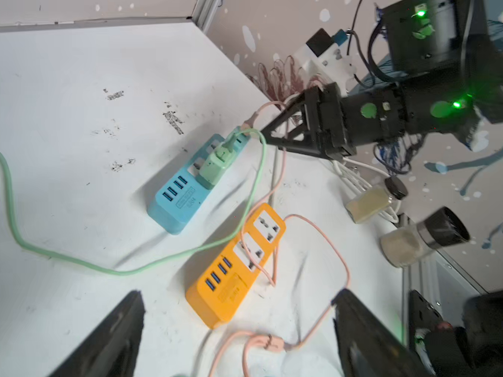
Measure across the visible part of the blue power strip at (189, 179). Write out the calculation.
Actual span ≈ 4.7 cm
Edge pixels: (178, 170), (208, 194)
Span in pixels = √((208 - 178)² + (194 - 170)²) = 38 px
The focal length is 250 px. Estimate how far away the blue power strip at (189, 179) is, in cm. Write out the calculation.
Distance from the camera = focal length × actual span / span in pixels = 250 × 4.7 / 38 = 30.9 cm
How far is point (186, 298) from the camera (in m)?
0.267
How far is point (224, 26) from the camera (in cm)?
69.0
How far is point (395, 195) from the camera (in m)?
0.452
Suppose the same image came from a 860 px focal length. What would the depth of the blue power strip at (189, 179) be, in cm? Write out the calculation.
Distance from the camera = focal length × actual span / span in pixels = 860 × 4.7 / 38 = 106.4 cm
